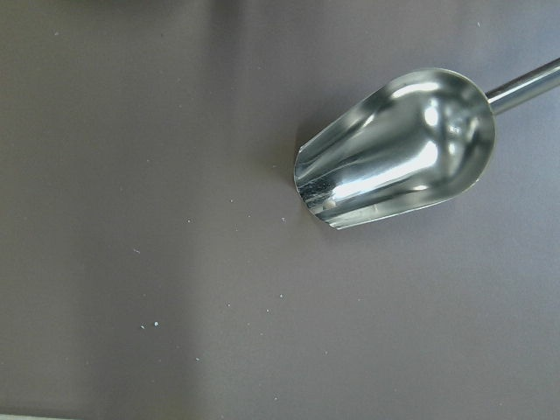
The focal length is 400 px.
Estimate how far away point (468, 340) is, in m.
0.346
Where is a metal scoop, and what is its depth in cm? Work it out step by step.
Pixel: (394, 149)
Opposite edges: (403, 75), (461, 191)
Size in the image = √((461 − 403)² + (191 − 75)²) = 130 px
Real size ≈ 9.7 cm
Distance from the camera = focal length × real size ÷ size in the image = 400 × 9.7 ÷ 130 = 29.8 cm
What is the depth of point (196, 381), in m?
0.329
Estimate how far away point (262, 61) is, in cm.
31.7
